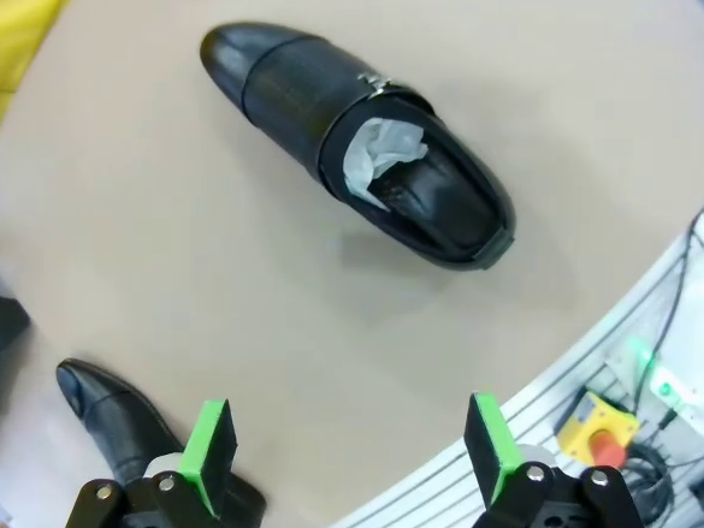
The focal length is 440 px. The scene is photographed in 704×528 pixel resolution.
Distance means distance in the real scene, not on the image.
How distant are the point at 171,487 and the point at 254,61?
0.901 ft

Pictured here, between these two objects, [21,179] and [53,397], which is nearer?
[21,179]

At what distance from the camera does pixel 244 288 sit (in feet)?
1.196

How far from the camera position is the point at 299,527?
40.8 cm

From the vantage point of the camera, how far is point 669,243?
0.301 metres

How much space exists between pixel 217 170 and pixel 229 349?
6.23 inches

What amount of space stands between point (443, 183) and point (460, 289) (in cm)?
11.4

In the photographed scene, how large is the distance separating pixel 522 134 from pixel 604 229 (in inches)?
3.95

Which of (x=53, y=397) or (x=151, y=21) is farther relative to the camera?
(x=53, y=397)

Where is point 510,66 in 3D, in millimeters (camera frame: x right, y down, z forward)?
(122, -153, 299)

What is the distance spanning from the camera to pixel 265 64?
0.276 meters

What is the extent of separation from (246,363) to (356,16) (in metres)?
0.310

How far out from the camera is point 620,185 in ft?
0.988

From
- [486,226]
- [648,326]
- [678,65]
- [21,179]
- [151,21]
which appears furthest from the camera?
[648,326]

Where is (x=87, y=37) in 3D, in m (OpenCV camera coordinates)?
(-0.266, -0.234, 0.345)

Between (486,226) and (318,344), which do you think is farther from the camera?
(318,344)

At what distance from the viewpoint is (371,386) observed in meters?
0.364

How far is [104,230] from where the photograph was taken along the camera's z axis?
0.377 meters

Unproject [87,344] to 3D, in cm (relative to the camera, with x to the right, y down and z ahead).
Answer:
(-28.5, 8.4, 40.7)

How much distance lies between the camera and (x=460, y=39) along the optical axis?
30.1cm

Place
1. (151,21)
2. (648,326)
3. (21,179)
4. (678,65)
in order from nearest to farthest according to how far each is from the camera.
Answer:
(678,65) → (151,21) → (21,179) → (648,326)

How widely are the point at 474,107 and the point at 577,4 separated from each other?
0.134 meters

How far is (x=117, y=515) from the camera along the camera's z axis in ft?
0.252
